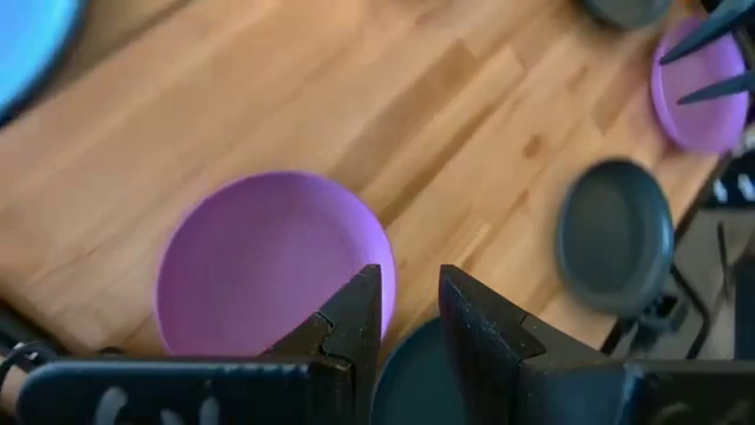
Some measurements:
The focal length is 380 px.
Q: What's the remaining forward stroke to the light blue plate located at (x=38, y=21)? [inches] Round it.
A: About 8 in.
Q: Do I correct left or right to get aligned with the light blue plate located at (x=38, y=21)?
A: Left.
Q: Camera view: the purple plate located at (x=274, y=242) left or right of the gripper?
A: Left.
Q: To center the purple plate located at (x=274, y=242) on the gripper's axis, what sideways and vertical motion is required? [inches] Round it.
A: 4 in left; 3 in down.
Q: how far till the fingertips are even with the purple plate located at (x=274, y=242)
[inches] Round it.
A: About 8 in.
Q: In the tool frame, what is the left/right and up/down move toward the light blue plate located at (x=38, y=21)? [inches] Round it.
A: 10 in left; 4 in up.
